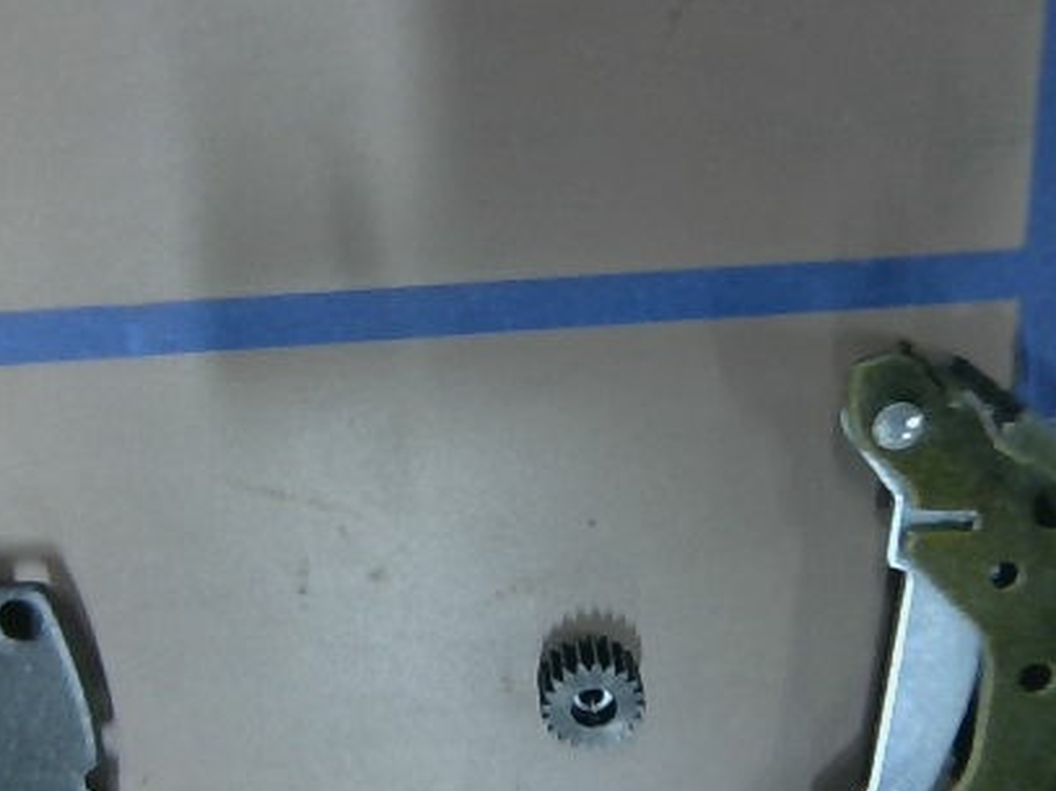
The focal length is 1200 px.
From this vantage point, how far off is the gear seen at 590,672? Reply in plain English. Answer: In camera coordinates, the gear seen at 590,672 has a depth of 242 millimetres.
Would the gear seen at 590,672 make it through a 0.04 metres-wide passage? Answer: Yes
